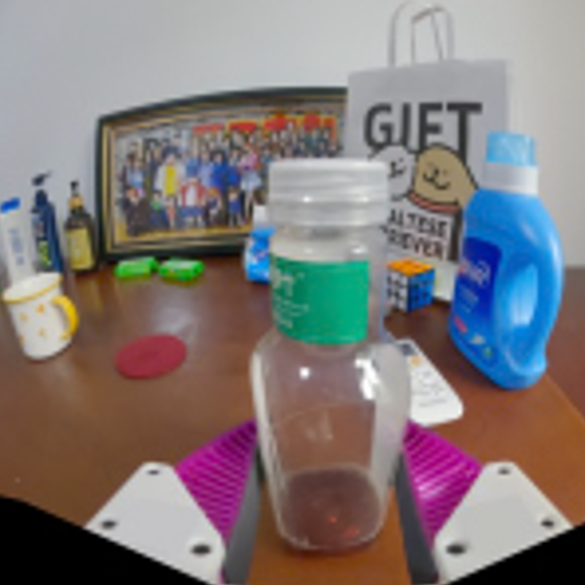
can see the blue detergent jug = Yes
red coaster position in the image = (152, 353)
